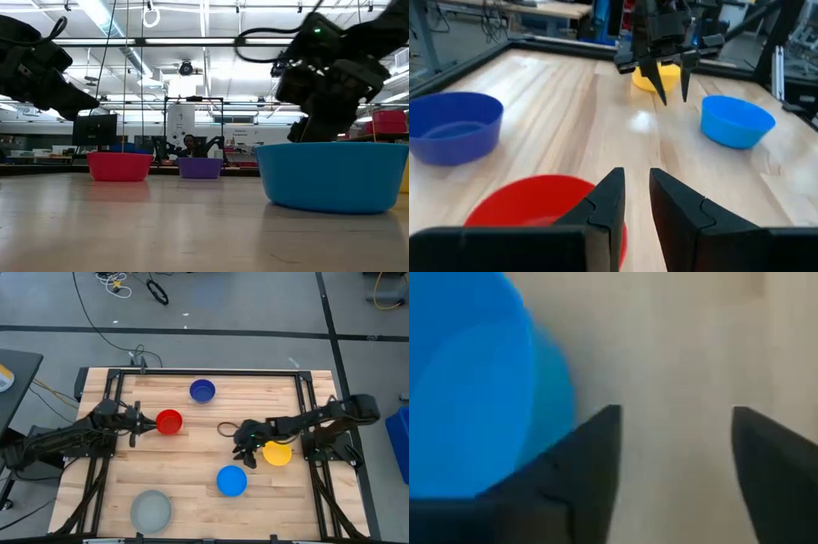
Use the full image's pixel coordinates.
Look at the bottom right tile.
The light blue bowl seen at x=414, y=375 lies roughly 14.4 centimetres from the fingertips.
